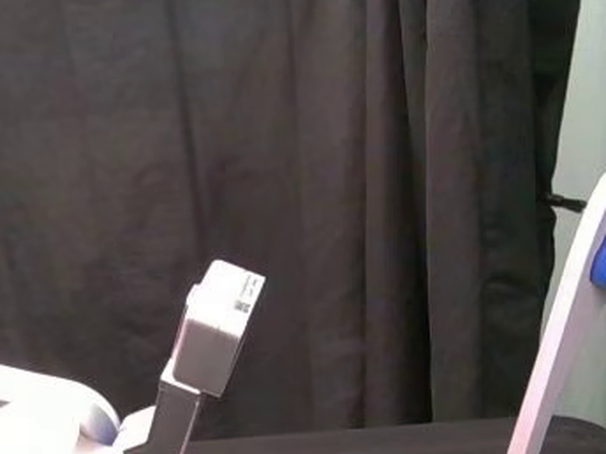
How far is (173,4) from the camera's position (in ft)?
3.724

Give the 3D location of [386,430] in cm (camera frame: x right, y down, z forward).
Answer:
(8.5, 20.8, 70.4)

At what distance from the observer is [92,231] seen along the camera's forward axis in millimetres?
1193

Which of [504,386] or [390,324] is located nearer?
[504,386]

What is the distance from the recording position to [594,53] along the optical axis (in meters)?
1.236

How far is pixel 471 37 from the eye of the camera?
2.743ft

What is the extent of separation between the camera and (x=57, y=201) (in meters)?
1.190

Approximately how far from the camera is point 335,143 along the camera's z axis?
1.097m

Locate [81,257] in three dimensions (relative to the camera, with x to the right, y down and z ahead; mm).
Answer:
(-392, 54, 1201)

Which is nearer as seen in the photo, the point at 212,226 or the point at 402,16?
the point at 402,16

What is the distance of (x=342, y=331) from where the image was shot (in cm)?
113.2

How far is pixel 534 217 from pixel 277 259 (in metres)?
0.453

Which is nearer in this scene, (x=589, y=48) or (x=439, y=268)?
(x=439, y=268)

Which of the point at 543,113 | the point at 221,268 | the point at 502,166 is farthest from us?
the point at 543,113

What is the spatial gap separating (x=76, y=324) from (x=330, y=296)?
0.465 meters

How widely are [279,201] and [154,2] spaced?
0.380 m

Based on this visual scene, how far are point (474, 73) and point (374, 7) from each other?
218 millimetres

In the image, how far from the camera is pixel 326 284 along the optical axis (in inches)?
44.79

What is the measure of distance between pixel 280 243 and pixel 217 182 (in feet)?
0.488

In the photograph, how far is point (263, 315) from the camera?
119.7 cm

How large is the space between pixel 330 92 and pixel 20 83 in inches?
20.87

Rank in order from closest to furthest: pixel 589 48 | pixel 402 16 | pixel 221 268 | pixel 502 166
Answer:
1. pixel 221 268
2. pixel 502 166
3. pixel 402 16
4. pixel 589 48

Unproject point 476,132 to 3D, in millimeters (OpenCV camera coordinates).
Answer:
(199, -108, 841)
